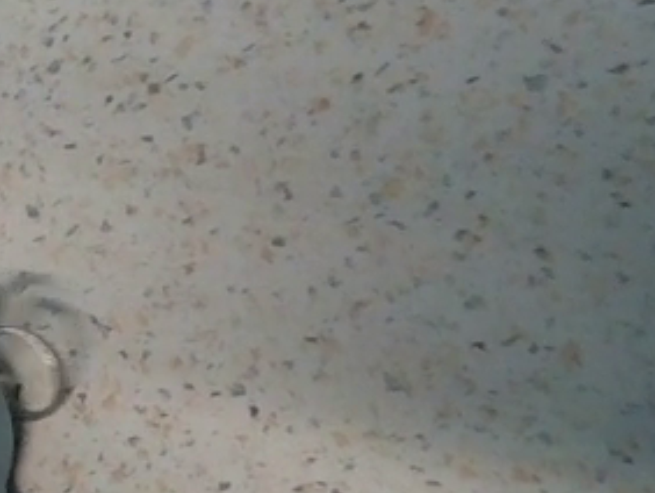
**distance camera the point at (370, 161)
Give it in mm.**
about 187 mm

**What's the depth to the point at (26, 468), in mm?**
about 198 mm

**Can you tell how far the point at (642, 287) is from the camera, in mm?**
about 166 mm

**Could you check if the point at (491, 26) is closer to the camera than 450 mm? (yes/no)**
yes

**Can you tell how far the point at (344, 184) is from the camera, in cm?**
about 18.8 cm

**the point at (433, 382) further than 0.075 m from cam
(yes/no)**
yes

